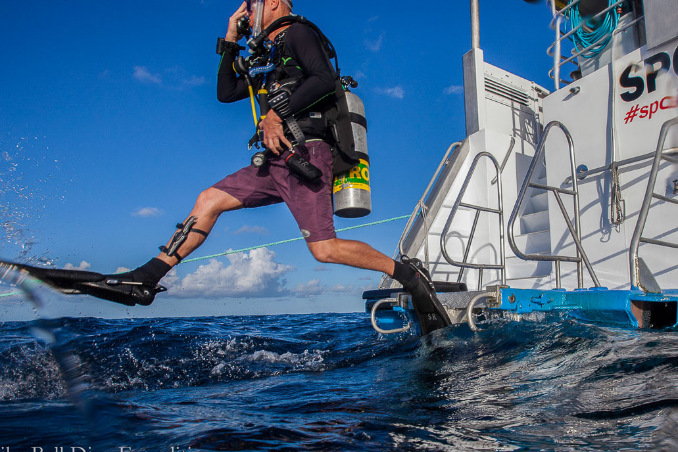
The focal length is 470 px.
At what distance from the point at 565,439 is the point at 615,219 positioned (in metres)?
2.98

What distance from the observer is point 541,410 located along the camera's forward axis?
142 cm

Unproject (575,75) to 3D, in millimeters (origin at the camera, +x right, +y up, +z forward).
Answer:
(2697, 1722, 5349)

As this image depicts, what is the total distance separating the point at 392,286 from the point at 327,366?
5.06 ft

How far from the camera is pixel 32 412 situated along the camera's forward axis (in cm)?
161

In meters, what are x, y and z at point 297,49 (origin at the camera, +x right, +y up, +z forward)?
(-0.23, 0.98, 2.60)

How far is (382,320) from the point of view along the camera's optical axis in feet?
12.6

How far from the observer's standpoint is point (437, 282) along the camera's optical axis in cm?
330

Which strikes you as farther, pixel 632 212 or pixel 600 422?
pixel 632 212

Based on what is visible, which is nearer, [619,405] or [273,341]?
[619,405]

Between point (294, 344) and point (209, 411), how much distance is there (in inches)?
81.0

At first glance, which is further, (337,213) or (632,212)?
(632,212)

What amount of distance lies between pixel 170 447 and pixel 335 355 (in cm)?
194

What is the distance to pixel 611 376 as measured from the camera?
1660mm

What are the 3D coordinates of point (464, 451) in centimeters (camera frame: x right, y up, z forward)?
(29, -52, 111)

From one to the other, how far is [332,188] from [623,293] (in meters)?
1.62

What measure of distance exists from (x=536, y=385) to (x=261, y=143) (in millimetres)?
1901

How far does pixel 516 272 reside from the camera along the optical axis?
14.8 ft

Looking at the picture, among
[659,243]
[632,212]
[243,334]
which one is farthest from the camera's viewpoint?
[243,334]

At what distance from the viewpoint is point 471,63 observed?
17.1 feet

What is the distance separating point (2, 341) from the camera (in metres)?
4.17

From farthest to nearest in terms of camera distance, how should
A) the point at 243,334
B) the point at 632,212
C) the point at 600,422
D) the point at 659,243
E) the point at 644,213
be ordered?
the point at 243,334 > the point at 632,212 > the point at 659,243 > the point at 644,213 > the point at 600,422

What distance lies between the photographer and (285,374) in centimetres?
252
